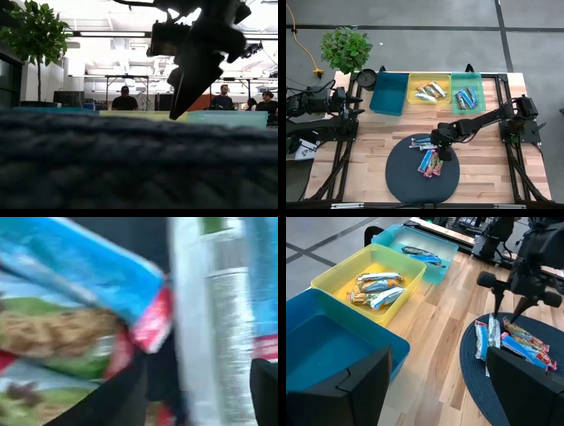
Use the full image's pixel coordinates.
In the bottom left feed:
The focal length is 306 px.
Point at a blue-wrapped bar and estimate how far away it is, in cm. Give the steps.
Pixel: (52, 246)
Endpoints: (48, 285), (80, 225)
Apparent span = sqrt((80 - 48)^2 + (285 - 225)^2) = 68 px
Physical span: about 3.1 cm
Depth = focal length * physical span / apparent span = 306 * 3.1 / 68 = 14.0 cm
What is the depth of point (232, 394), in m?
0.126
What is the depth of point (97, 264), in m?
0.134
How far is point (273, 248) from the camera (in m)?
0.131
